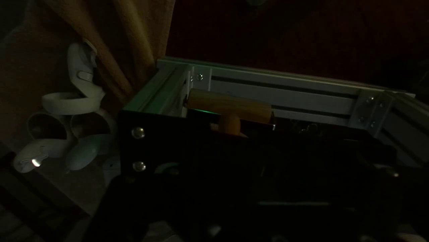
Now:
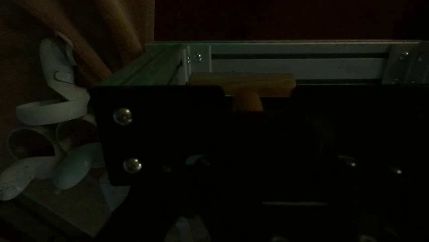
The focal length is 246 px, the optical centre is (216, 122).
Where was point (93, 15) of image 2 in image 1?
[117, 29]
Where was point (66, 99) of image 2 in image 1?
[84, 95]
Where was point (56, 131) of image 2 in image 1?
[71, 119]
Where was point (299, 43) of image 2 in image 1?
[285, 77]
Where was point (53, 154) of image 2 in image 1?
[65, 138]
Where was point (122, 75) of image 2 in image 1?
[140, 99]
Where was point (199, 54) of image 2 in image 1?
[201, 74]
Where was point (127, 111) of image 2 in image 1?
[141, 129]
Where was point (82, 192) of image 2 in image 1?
[84, 173]
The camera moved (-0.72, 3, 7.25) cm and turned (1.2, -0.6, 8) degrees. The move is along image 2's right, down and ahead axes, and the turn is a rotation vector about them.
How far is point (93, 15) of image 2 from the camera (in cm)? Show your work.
In image 1: (117, 29)
Lens distortion: small
With the camera's turn undone = (117, 29) rotated by (-1.2, 0.6, -8) degrees = (109, 50)
Parallax in y = 50 - 15 = 35 px
Pixels from centre = 50 - 122 = -72 px
Depth = (focal length * move down - pixels from centre * move ahead) / parallax = (246 * 3 - (-72) * 7.25) / 35 = (738 - (-522)) / 35 = 1260 / 35 = 36.0 cm
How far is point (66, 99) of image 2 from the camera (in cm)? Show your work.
In image 1: (84, 95)
Lens distortion: small
With the camera's turn undone = (84, 95) rotated by (-1.2, 0.6, -8) degrees = (85, 119)
Parallax in y = 119 - 99 = 20 px
Pixels from centre = 119 - 122 = -3 px
Depth = (focal length * move down - pixels from centre * move ahead) / parallax = (246 * 3 - (-3) * 7.25) / 20 = (738 - (-21.75)) / 20 = 759.75 / 20 = 38.0 cm
